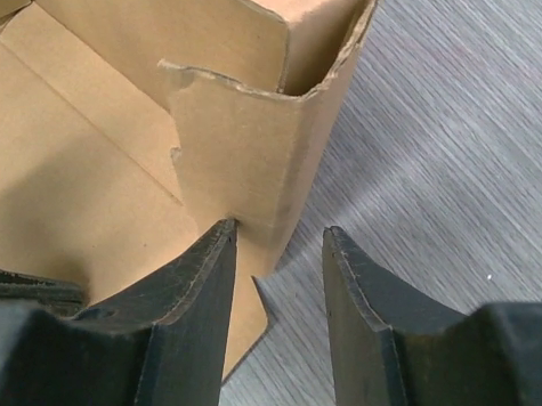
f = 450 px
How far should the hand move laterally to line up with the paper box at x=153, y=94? left 6.3 centimeters
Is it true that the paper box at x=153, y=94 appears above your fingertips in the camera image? yes
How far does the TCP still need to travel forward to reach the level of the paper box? 9.2 centimeters
